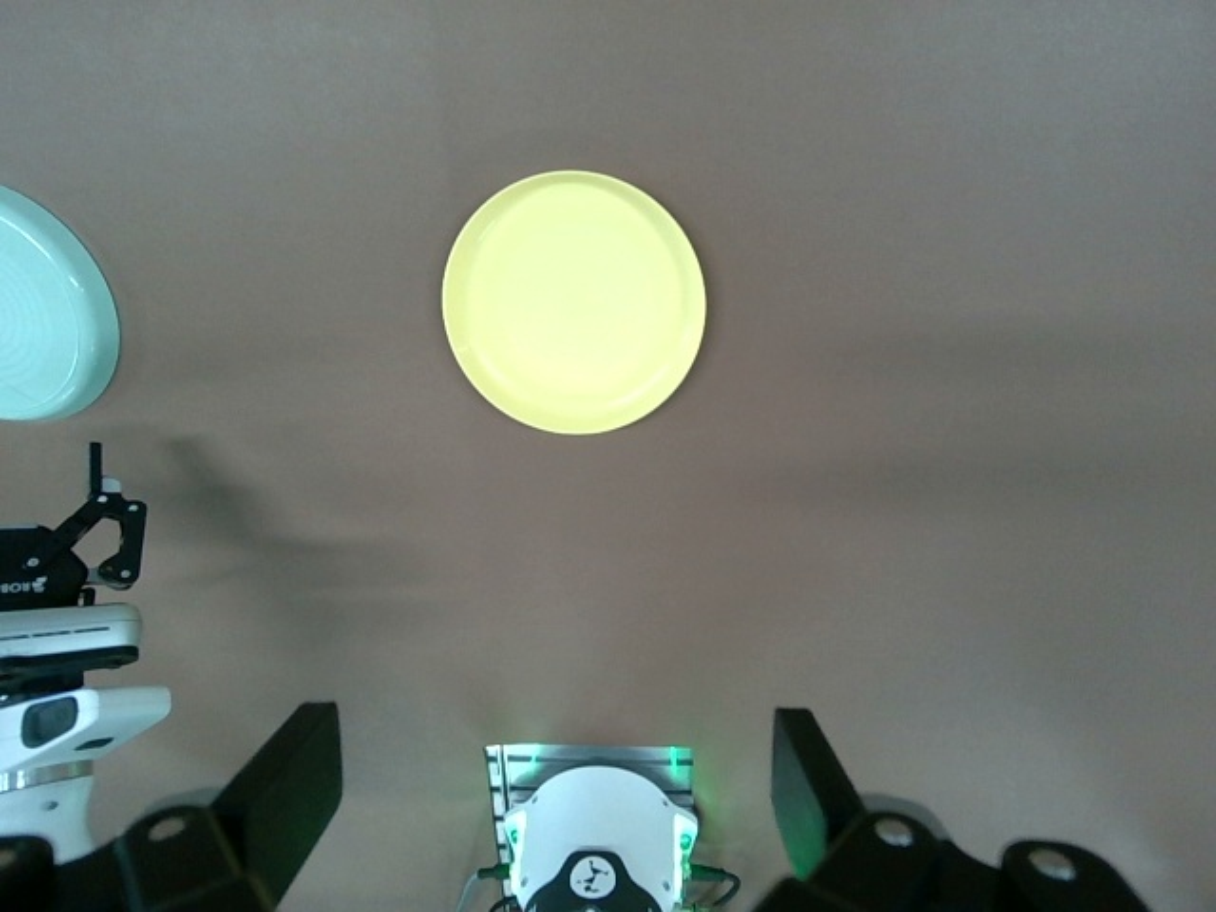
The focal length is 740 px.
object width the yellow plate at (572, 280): 18.4 centimetres
